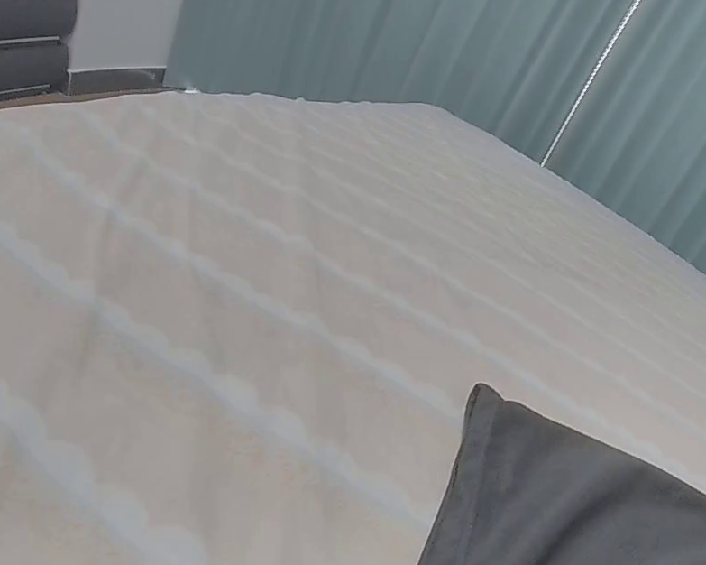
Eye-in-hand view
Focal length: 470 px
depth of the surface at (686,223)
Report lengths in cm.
124.0 cm.

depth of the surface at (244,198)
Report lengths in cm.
40.4 cm.

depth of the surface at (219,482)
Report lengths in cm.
18.4 cm.

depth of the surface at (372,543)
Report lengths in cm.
17.8 cm.

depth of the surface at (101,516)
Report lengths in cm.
15.7 cm.

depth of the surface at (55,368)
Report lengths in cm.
20.7 cm.

